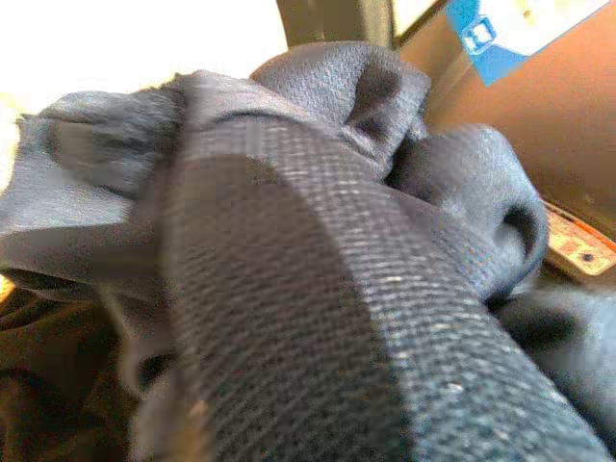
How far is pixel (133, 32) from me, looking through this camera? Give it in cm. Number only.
21.3

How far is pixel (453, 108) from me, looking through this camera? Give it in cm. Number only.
25.8

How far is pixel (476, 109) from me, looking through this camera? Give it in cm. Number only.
24.8

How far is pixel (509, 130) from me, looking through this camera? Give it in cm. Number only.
23.7

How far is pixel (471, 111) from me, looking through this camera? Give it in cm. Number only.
25.1

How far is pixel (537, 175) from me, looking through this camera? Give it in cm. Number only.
23.2

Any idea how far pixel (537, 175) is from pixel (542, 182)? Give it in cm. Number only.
0.5

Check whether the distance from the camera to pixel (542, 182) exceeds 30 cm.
nope

